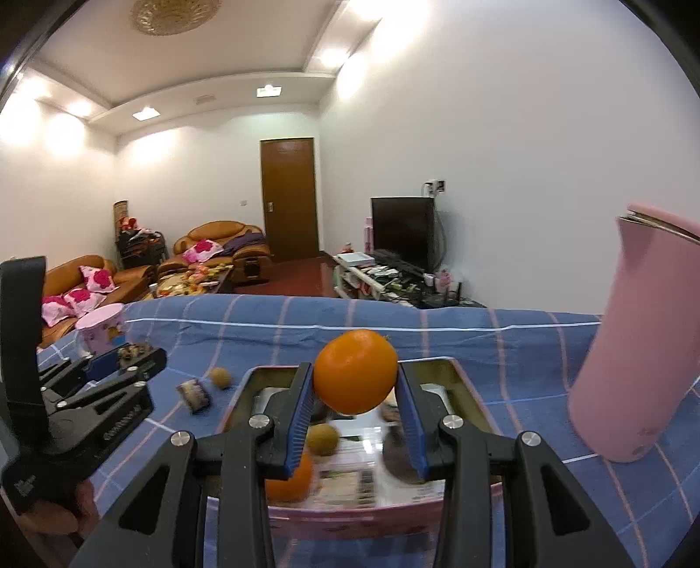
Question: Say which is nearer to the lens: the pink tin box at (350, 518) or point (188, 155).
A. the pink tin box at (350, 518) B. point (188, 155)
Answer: A. the pink tin box at (350, 518)

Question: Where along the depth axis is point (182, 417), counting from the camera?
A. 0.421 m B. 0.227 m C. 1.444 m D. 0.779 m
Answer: B. 0.227 m

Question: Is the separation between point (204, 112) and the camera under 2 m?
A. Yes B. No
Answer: B. No

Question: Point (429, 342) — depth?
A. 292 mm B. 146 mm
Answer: A. 292 mm

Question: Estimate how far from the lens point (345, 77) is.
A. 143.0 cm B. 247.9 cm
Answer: B. 247.9 cm

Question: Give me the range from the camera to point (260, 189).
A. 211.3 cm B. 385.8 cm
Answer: B. 385.8 cm

